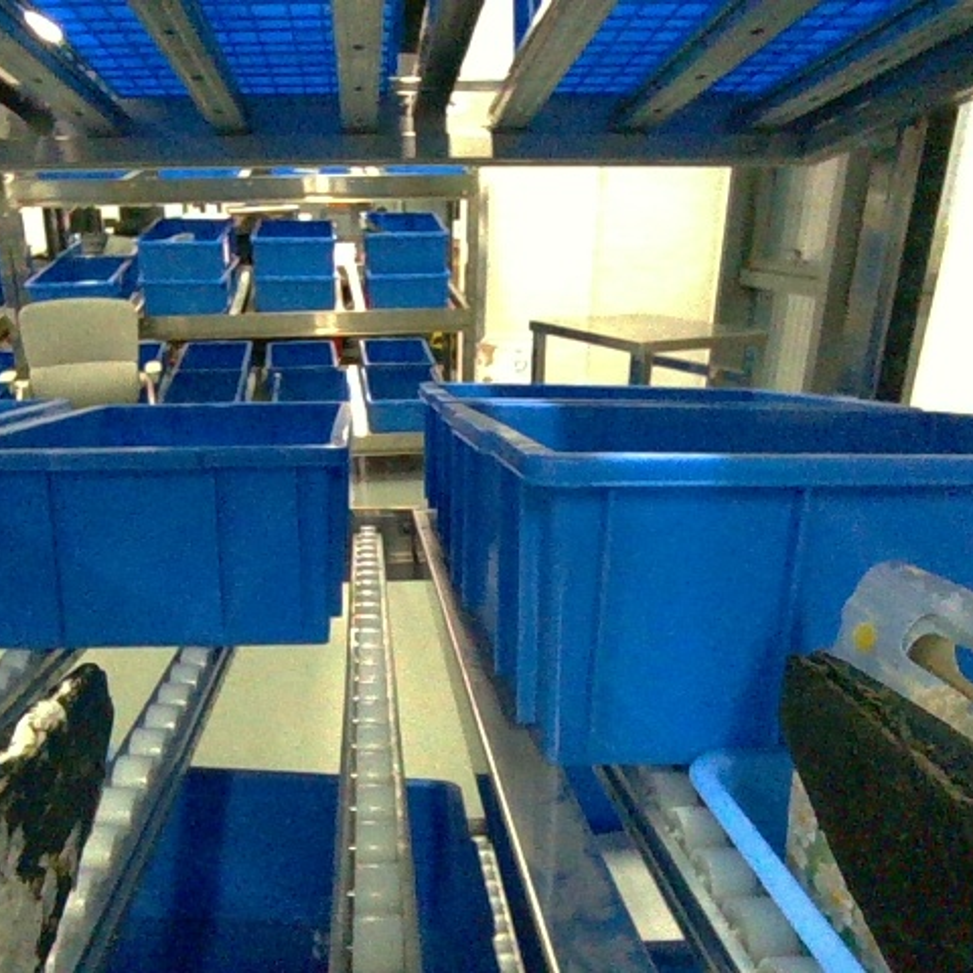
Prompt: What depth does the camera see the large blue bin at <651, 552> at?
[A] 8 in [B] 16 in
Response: [B] 16 in

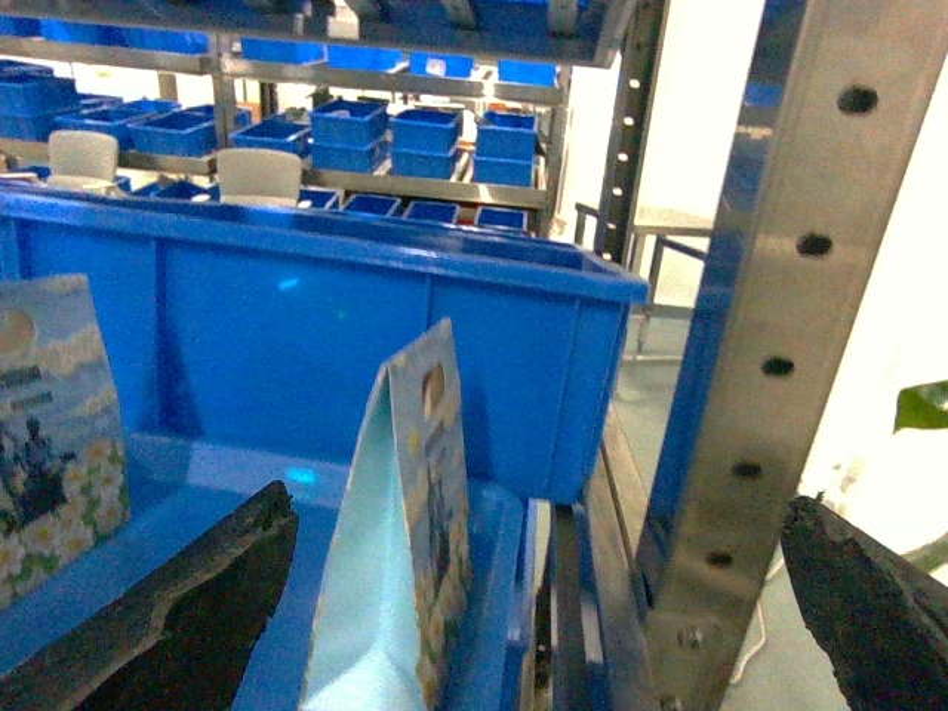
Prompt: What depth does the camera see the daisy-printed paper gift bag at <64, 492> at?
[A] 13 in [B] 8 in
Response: [A] 13 in

